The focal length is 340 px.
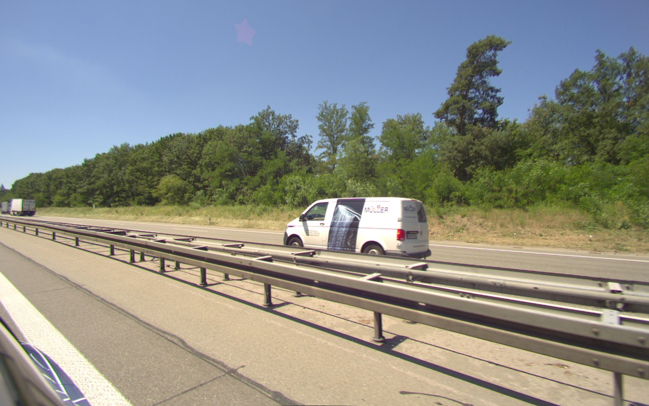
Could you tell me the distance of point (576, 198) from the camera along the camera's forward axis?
2141cm

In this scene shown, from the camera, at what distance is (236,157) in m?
68.3

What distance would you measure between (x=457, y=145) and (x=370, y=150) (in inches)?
640

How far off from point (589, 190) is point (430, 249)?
1877 cm

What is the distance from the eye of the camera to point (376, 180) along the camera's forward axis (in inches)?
1497

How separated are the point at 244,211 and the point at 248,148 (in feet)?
73.2

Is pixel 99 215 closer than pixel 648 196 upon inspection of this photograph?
No

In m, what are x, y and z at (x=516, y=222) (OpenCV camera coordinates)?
(4.04, 0.41, 6.92)

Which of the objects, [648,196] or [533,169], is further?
[533,169]

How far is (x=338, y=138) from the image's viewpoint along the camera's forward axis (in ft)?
166

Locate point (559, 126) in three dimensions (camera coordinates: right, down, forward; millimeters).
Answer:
(23491, -7189, 33056)

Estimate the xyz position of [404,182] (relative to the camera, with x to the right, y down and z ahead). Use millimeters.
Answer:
(8998, -1971, 35641)

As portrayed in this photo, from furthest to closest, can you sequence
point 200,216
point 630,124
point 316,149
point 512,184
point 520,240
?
point 316,149, point 200,216, point 630,124, point 512,184, point 520,240

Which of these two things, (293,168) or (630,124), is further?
(293,168)

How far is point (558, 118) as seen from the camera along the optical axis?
35845 mm

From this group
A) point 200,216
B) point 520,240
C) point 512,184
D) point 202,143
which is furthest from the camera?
point 202,143

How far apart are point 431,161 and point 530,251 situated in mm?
33241

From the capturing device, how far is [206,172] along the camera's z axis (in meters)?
69.6

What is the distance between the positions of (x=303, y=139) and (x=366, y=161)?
32.7 m

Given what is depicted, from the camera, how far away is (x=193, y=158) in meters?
74.4

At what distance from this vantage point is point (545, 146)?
32.4m

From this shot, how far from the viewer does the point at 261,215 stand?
3889cm

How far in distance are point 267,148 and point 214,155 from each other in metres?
9.75
